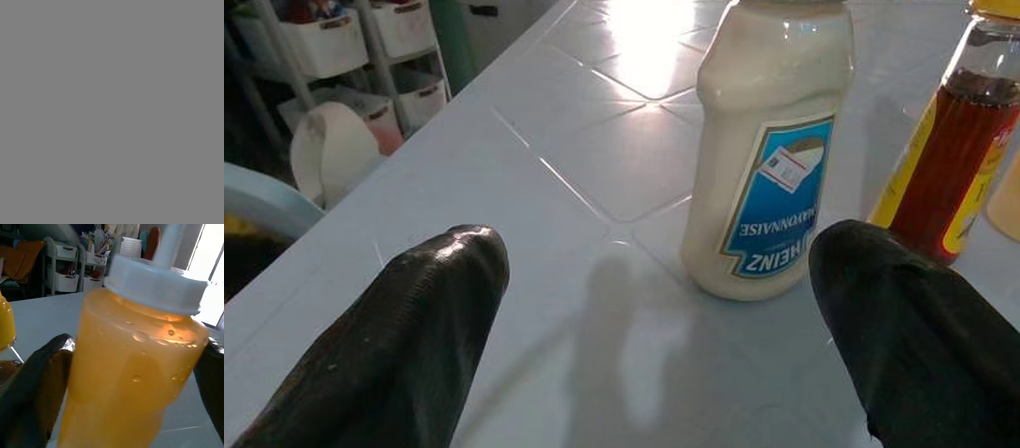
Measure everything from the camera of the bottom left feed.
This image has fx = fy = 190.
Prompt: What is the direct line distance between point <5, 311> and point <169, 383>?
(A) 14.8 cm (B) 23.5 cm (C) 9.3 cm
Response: C

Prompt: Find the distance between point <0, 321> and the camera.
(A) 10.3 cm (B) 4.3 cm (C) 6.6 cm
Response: A

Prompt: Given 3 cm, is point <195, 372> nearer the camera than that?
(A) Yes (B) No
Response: B

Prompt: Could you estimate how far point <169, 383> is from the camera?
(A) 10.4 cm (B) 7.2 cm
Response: B

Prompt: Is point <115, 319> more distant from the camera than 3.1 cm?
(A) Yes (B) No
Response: A

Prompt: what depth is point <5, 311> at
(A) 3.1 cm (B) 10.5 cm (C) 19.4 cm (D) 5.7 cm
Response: B

